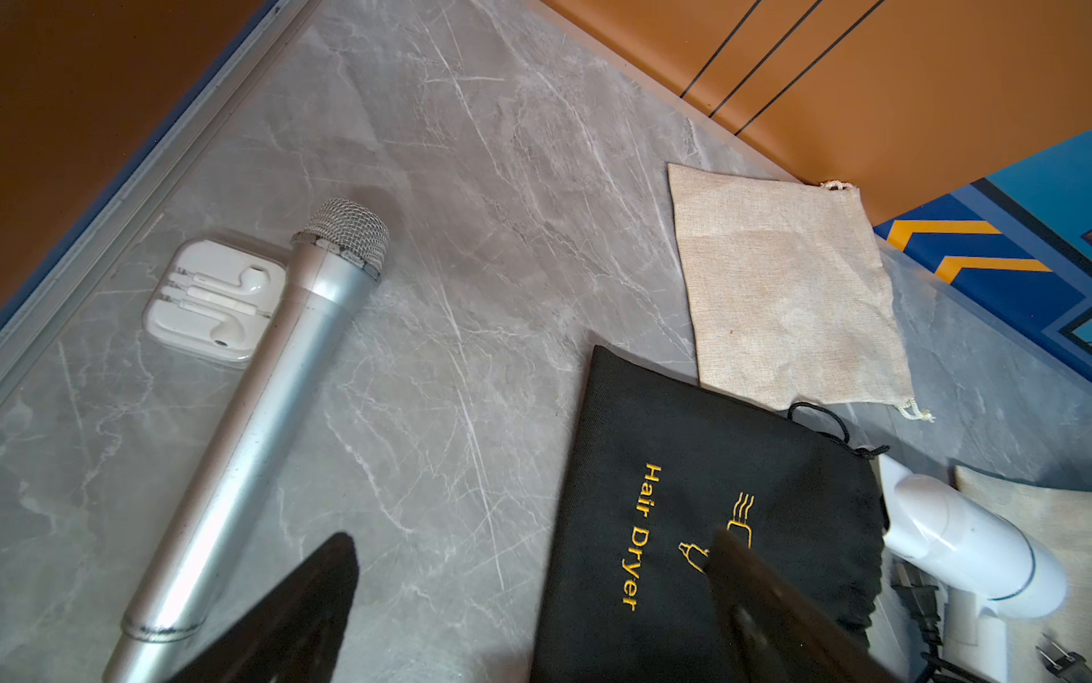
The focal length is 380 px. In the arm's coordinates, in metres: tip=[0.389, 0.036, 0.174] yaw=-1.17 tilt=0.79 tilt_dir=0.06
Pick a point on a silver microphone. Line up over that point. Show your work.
Silver microphone: at (339, 247)
Spot straight below the gripper: (455, 488)
Offset right in the picture ≈ -0.073 m
Offset up in the picture ≈ 0.120 m
Picture right, in the arm's axes = (cos(yaw), sin(yaw)) = (cos(-1.17), sin(-1.17)) = (0.390, -0.921)
Picture up, in the arm's axes = (-sin(yaw), cos(yaw)) = (0.921, 0.390)
Move = offset right × picture right + offset up × picture up = -0.073 × (0.390, -0.921) + 0.120 × (0.921, 0.390) = (0.082, 0.114) m
Target = tip + move = (0.389, 0.036) + (0.082, 0.114) = (0.471, 0.150) m
Distance to move = √(0.082² + 0.114²) = 0.140 m
Lined up to begin with (within 0.02 m)? 0.140 ≥ 0.02, so no
